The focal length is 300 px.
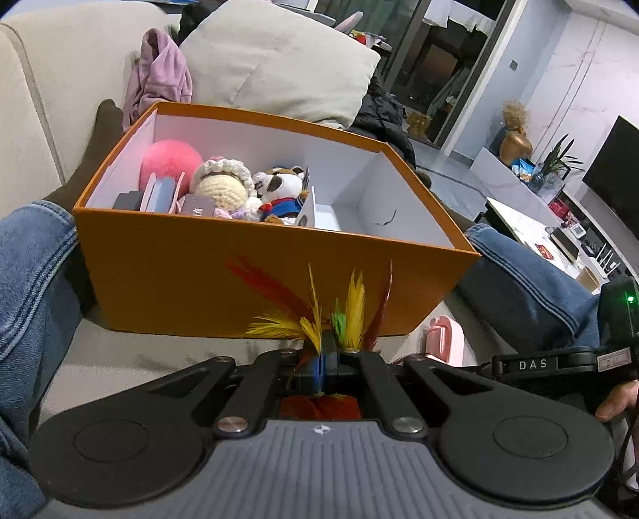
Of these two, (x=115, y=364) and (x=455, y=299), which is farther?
(x=455, y=299)

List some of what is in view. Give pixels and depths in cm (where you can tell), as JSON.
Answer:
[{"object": "sofa seat", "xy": [132, 355], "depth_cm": 19.4}, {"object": "crocheted doll", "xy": [224, 186], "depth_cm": 26.2}, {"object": "feather toy", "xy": [355, 315]}, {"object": "orange box", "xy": [171, 276], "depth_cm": 17.1}, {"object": "pink pompom", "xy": [170, 162], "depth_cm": 27.0}, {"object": "panda plush", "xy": [282, 188], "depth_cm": 31.7}]

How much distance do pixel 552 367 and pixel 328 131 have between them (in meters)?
0.341

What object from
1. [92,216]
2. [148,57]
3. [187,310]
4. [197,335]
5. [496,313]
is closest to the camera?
[92,216]

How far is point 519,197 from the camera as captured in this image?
81.12 inches

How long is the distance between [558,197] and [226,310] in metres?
2.630

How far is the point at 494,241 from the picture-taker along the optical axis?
362mm

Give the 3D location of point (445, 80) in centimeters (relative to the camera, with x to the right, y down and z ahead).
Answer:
(156.8, -238.5, 302.3)

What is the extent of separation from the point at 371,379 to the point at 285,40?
70.0 cm

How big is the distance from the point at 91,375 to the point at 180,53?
0.555 meters

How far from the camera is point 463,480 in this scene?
0.040m

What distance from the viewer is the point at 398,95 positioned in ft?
10.539

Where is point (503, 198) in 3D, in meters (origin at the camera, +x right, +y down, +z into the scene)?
(1.595, -0.600, 2.223)

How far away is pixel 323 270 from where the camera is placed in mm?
200

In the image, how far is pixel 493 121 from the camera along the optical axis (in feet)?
7.709

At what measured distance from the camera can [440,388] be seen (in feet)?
0.235

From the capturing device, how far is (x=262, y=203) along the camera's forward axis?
1.031 ft

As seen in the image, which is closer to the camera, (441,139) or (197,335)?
(197,335)
